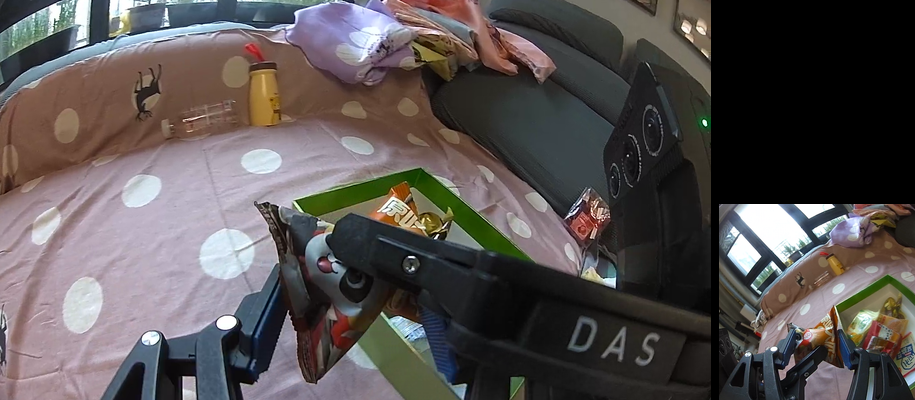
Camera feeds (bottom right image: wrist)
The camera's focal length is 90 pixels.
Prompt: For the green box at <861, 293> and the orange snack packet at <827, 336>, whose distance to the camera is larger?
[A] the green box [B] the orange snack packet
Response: [A] the green box

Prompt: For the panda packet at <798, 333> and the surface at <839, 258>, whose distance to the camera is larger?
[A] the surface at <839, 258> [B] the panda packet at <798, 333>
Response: [A] the surface at <839, 258>

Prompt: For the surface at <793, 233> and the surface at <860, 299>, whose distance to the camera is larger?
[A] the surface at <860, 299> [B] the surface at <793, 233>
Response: [B] the surface at <793, 233>

